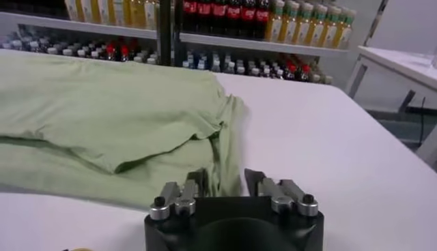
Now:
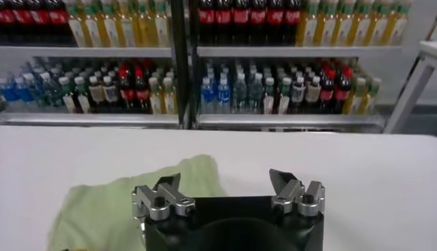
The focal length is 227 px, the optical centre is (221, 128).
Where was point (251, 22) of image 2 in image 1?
[227, 16]
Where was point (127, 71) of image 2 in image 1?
[114, 50]
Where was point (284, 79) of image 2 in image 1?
[253, 69]
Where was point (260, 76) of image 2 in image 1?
[233, 64]
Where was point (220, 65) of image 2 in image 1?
[199, 54]
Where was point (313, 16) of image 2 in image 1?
[278, 17]
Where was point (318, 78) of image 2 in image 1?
[281, 71]
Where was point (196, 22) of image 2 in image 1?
[180, 11]
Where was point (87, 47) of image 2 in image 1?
[78, 21]
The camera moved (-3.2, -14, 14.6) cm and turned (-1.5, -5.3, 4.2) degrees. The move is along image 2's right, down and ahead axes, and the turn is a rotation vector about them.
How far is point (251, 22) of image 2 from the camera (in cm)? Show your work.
Same point in image 1: (227, 16)
Lens distortion: small
Without the rotation = (227, 16) rotated by (1.5, 5.3, -4.2) degrees = (240, 7)
Shift in y = 7 - 22 = -15 px
Pixels from centre = 7 - 128 = -121 px
Depth = (focal length * move down - pixels from centre * move ahead) / shift = (227 * (-14) - (-121) * 14.6) / (-15) = (-3178 - (-1766.6)) / (-15) = -1411.4 / (-15) = 94.1 cm
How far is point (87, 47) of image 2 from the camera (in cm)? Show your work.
Same point in image 1: (78, 21)
Lens distortion: small
Without the rotation = (78, 21) rotated by (1.5, 5.3, -4.2) degrees = (97, 29)
Shift in y = 29 - 47 = -18 px
Pixels from centre = 29 - 128 = -99 px
Depth = (focal length * move down - pixels from centre * move ahead) / shift = (227 * (-14) - (-99) * 14.6) / (-18) = (-3178 - (-1445.4)) / (-18) = -1732.6 / (-18) = 96.3 cm
